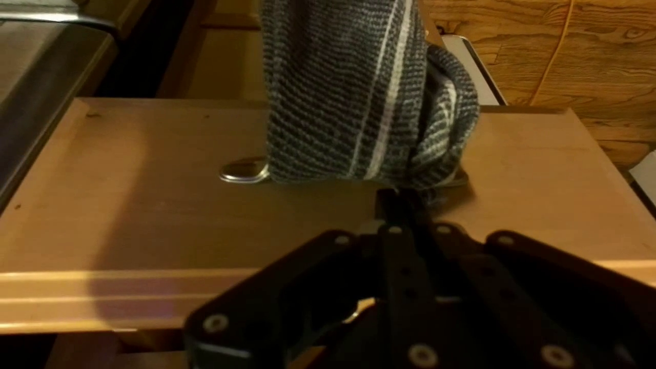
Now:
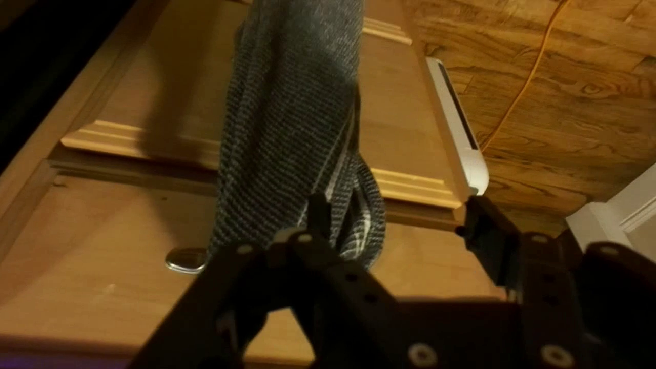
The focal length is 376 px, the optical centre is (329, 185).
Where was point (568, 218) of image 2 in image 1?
[631, 170]
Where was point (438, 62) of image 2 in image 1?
[462, 38]
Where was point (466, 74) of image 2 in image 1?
[494, 43]
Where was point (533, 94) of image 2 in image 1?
[570, 50]
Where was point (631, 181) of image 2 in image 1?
out of view
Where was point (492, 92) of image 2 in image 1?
[524, 56]
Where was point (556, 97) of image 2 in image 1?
[596, 48]
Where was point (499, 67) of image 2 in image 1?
[528, 30]
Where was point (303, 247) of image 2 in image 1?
on the gripper
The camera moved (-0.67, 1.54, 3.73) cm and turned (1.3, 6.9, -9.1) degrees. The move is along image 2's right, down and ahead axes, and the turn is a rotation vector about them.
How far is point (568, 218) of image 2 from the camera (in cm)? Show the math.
In image 1: (631, 170)
Lens distortion: small
Without the rotation = (631, 170) rotated by (-1.3, -6.9, 9.1) degrees = (561, 220)
Shift in x = 561 - 568 = -7 px, too small to triangulate
Estimated depth ≈ 170.8 cm
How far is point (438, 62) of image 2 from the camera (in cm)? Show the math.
In image 1: (462, 38)
Lens distortion: small
Without the rotation = (462, 38) rotated by (-1.3, -6.9, 9.1) degrees = (432, 71)
Shift in y = 71 - 62 = 9 px, too small to triangulate
Estimated depth ≈ 106.3 cm
